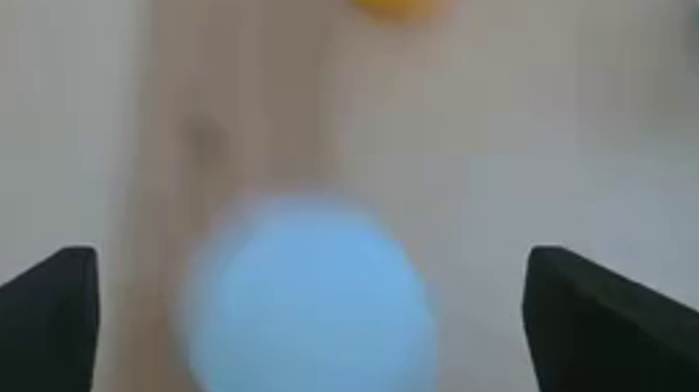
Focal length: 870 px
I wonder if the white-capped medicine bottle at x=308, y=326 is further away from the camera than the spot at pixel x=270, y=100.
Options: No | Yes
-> No
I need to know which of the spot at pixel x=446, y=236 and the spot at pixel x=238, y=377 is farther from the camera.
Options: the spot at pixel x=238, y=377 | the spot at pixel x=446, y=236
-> the spot at pixel x=446, y=236
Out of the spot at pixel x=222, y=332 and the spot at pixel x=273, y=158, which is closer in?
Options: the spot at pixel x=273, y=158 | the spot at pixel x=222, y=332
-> the spot at pixel x=222, y=332
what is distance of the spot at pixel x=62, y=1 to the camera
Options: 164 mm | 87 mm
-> 164 mm
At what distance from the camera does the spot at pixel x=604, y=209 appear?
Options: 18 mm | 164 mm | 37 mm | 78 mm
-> 164 mm
